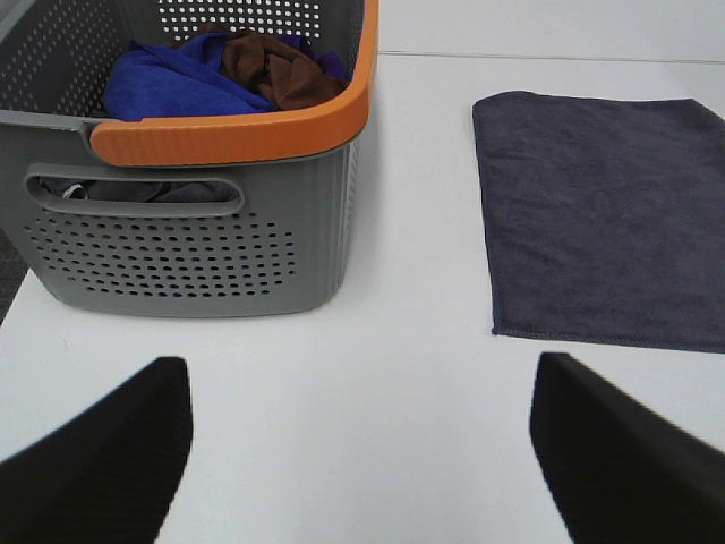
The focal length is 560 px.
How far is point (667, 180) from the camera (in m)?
0.558
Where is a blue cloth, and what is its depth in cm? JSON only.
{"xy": [156, 79], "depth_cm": 51.7}
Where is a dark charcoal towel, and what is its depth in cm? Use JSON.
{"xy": [605, 192], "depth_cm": 54.4}
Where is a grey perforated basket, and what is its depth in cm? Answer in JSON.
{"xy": [265, 252], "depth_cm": 36.7}
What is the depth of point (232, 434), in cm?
37.2
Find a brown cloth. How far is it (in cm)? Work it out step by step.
Position in the image: (267, 67)
Endpoints: (252, 91), (281, 43)
Span in the image = sqrt((281 - 252)^2 + (91 - 43)^2) = 56 px
Real span ≈ 5.9 cm
Distance = focal length * real span / span in the image = 560 * 5.9 / 56 = 59.0 cm
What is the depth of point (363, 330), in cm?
42.9
